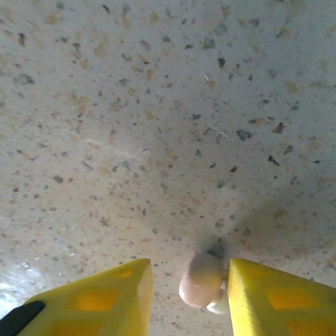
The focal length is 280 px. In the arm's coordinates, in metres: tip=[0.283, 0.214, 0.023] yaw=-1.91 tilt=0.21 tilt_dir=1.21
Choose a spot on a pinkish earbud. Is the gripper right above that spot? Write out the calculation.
Pinkish earbud: at (202, 281)
Going straight down, the gripper lands at: (194, 255)
Gap right in the picture: about 0.004 m
Gap up in the picture: about -0.006 m
Picture right, in the arm's axes = (cos(yaw), sin(yaw)) = (cos(-1.91), sin(-1.91)) = (-0.333, -0.943)
Picture up, in the arm's axes = (-sin(yaw), cos(yaw)) = (0.943, -0.333)
Move = gap right * picture right + gap up * picture up = 0.004 * (-0.333, -0.943) + (-0.006) * (0.943, -0.333) = (-0.007, -0.002) m
Goal = tip + move = (0.283, 0.214) + (-0.007, -0.002) = (0.276, 0.212) m
Length of the move = sqrt((-0.007)^2 + (-0.002)^2) = 0.007 m
Lined up (within 0.02 m)? 0.007 < 0.02, so yes
